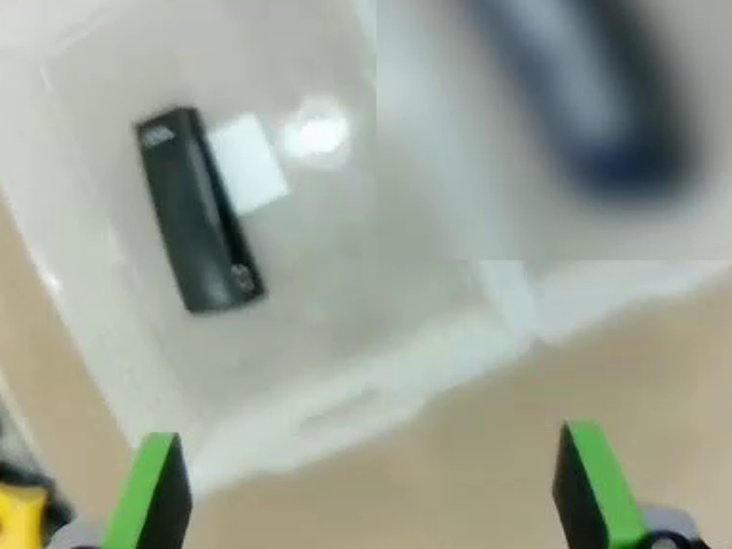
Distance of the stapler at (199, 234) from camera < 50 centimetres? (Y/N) Y
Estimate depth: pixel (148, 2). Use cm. approx. 37.7 centimetres
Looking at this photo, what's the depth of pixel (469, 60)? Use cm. approx. 37.8 centimetres
